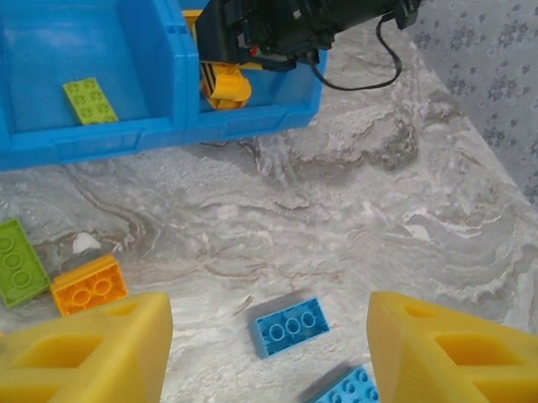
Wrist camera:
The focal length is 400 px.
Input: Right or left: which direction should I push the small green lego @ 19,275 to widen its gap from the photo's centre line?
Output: left
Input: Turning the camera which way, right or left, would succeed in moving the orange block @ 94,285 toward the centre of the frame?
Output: left
